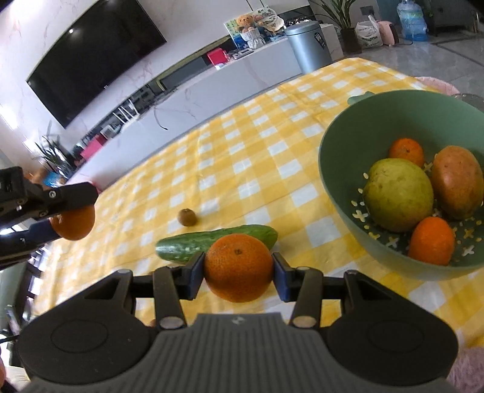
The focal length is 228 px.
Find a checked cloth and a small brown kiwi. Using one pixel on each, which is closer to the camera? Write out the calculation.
Checked cloth: at (242, 169), depth ≈ 34.3 cm
Small brown kiwi: at (187, 217), depth ≈ 30.7 cm
Comparison: 30.7 < 34.3
Closer to the camera: small brown kiwi
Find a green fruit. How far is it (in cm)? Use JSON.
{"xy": [398, 193], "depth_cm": 14.3}
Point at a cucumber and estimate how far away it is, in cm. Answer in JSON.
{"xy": [187, 247], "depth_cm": 24.3}
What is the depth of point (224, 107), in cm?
160.3
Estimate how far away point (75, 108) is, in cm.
145.8
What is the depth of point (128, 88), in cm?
156.4
